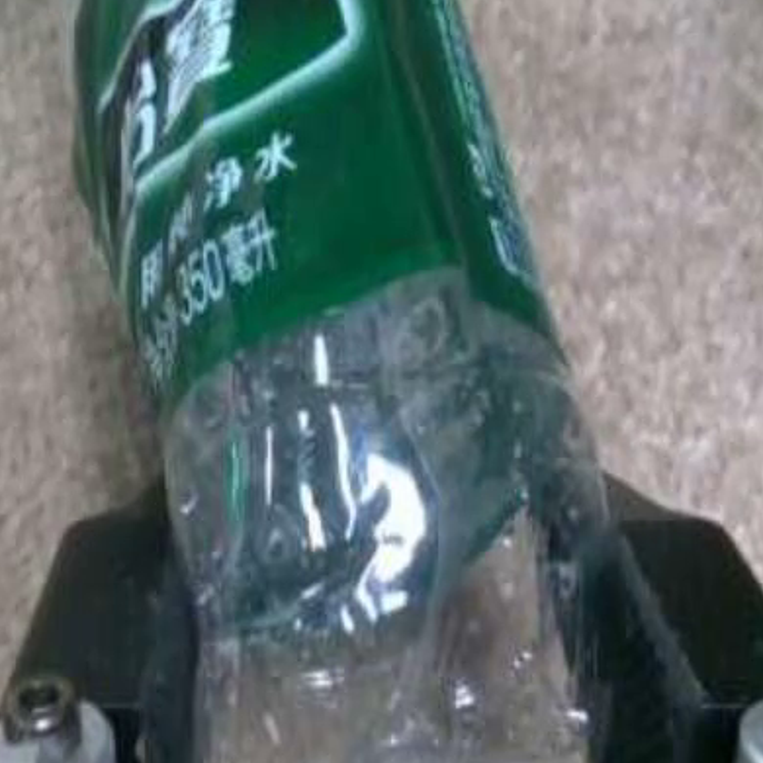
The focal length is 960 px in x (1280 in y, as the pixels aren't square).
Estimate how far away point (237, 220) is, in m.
0.109
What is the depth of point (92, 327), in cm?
17.6
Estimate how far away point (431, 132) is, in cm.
11.2
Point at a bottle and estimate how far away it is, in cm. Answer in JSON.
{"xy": [386, 488], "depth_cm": 9.8}
